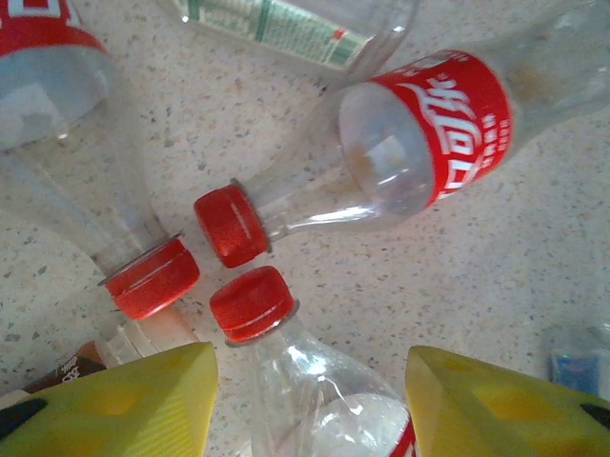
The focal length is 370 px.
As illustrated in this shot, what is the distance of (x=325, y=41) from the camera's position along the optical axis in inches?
5.76

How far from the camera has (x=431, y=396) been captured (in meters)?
0.08

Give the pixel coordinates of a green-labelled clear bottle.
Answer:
(287, 23)

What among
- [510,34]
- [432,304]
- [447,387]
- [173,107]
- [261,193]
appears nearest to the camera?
[447,387]

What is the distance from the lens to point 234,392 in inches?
6.82

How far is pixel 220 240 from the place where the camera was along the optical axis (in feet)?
0.43

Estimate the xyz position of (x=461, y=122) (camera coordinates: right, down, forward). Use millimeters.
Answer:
(60, -41, 142)

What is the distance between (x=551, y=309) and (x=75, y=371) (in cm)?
26.4

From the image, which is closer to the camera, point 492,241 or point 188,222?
point 188,222

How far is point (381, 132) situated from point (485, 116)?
0.04m

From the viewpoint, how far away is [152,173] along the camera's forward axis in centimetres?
16.4

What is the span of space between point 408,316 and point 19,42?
0.20 metres

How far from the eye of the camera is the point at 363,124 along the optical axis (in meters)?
0.14

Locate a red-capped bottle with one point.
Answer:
[287, 353]

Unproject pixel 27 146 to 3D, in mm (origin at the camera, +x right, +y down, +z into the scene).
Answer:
(-112, -33, 148)

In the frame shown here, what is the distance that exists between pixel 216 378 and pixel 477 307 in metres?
0.18

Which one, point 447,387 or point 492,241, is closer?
point 447,387

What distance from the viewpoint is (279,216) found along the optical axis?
0.14 m

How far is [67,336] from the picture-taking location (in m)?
0.15
